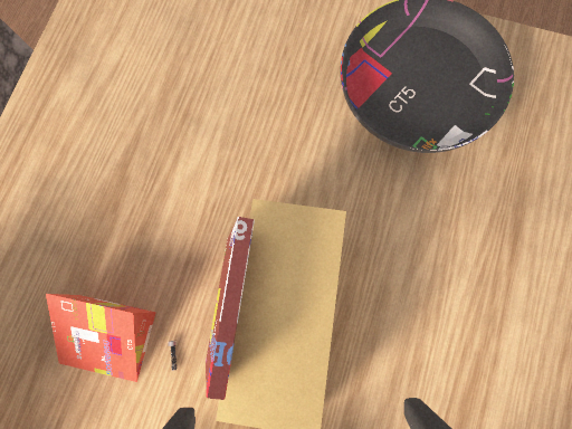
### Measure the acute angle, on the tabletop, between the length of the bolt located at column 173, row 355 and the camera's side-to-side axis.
83 degrees

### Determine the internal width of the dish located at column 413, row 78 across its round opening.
0.120m

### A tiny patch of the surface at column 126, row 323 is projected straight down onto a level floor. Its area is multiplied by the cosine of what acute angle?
41 degrees

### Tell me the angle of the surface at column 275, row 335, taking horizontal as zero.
0 degrees

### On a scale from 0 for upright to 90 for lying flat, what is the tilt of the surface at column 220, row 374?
77 degrees

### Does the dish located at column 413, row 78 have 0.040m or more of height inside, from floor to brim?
No

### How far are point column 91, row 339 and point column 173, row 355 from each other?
0.054m

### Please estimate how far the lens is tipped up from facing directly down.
13 degrees

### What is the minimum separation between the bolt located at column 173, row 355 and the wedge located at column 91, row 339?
0.014m

